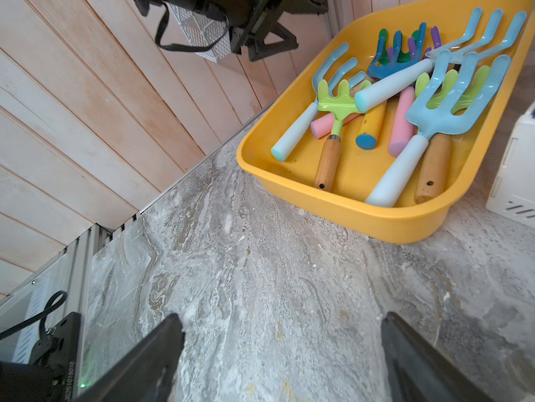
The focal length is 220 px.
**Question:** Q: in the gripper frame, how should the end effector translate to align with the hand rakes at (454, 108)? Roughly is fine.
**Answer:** 7 in to the right, 2 in up

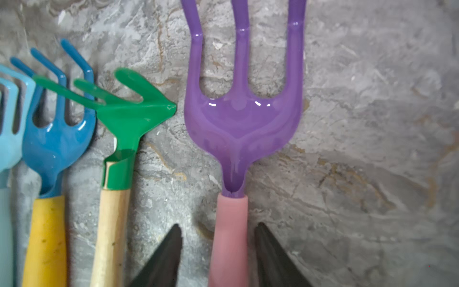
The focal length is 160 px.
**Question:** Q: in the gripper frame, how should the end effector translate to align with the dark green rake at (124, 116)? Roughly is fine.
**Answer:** 3 in to the left, 2 in up

